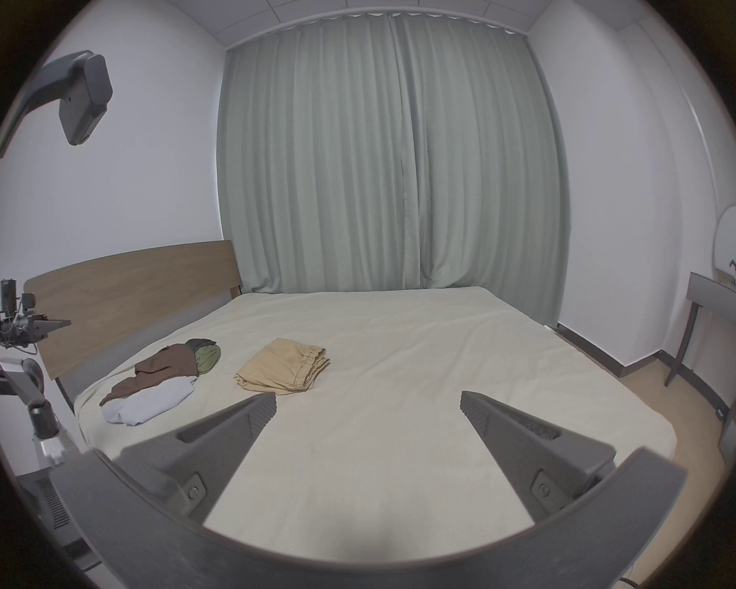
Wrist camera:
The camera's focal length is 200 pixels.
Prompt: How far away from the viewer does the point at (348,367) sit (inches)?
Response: Around 23.6 inches.

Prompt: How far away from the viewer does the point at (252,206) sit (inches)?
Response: Around 52.5 inches.

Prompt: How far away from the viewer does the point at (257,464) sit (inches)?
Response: Around 11.2 inches.

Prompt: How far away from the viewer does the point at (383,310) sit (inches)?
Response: Around 41.7 inches.

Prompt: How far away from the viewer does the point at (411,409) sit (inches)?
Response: Around 16.4 inches.

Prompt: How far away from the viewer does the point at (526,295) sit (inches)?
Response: Around 52.1 inches.

